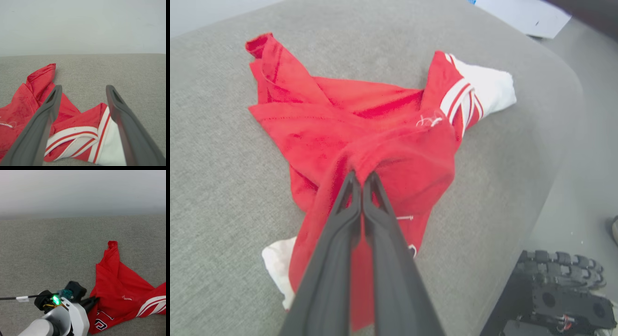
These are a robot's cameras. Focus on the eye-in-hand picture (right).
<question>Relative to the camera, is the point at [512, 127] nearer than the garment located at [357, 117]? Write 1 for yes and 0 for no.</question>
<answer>0</answer>
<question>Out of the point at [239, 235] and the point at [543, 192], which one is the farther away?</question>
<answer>The point at [543, 192]</answer>
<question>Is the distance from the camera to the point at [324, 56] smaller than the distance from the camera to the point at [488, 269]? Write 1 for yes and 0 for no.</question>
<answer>0</answer>
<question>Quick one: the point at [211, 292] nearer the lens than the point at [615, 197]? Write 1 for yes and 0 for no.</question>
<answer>1</answer>
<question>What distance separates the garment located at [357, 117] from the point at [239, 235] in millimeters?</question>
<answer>142mm</answer>
